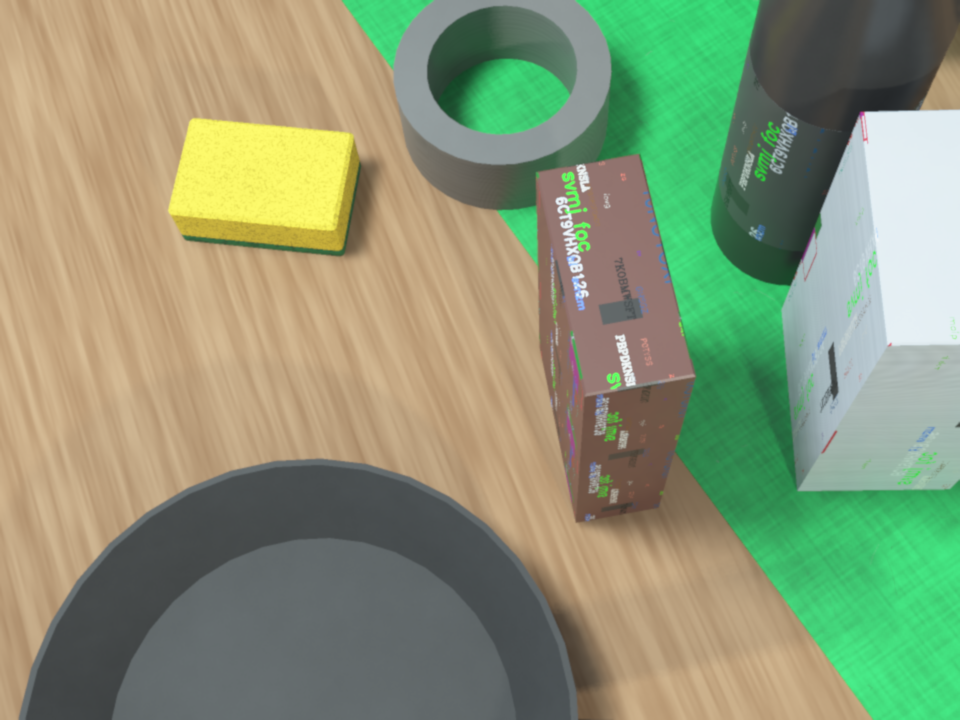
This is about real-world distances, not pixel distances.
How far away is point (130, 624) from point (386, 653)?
119 mm

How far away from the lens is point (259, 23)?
0.759 metres

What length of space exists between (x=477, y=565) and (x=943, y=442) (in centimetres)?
21.0

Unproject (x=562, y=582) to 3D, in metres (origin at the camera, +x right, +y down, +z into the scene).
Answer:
(0.039, 0.104, 0.637)

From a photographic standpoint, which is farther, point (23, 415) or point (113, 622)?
point (23, 415)

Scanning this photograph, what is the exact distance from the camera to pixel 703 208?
70.3 cm

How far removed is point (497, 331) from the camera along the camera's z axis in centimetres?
68.5

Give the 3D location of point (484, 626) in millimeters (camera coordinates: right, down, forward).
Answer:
(2, 123, 626)

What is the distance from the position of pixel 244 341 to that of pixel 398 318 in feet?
0.260

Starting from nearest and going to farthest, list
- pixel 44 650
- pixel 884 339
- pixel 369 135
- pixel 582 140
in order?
pixel 884 339 → pixel 44 650 → pixel 582 140 → pixel 369 135

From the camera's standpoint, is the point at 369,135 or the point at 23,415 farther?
the point at 369,135

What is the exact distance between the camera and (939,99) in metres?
0.721

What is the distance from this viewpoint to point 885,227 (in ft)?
1.600

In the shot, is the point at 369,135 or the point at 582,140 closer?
the point at 582,140

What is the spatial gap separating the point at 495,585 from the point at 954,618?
211mm

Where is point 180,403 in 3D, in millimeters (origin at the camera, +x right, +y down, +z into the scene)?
(-150, 22, 679)

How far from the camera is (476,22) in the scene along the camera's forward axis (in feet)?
2.317

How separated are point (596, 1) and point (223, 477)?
339mm

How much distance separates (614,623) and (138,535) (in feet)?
0.726

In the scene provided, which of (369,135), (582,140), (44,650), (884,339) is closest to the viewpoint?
(884,339)

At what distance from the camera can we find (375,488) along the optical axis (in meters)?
0.620

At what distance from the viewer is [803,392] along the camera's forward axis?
0.626 m

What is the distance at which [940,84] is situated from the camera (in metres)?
0.724
